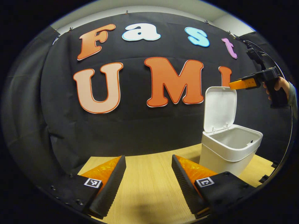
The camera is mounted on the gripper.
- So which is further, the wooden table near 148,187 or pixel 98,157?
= pixel 98,157
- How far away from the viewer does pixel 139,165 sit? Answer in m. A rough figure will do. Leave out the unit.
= 0.51
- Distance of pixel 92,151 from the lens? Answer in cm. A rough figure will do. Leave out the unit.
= 54
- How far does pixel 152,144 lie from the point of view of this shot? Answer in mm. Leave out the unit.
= 591
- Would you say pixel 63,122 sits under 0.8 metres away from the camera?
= yes
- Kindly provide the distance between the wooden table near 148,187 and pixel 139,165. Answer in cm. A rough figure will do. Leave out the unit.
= 19
